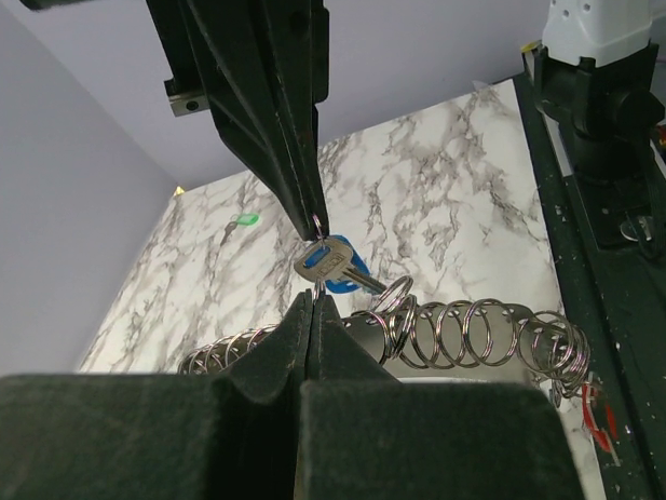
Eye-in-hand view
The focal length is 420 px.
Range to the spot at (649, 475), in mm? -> ~278 millimetres
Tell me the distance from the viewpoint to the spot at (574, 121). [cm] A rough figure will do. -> ~36 centimetres
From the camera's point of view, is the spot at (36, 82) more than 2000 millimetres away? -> no
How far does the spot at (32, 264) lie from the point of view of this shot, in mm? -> ~661 millimetres
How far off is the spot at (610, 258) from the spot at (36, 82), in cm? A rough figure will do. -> ~88 centimetres
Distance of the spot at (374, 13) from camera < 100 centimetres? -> yes
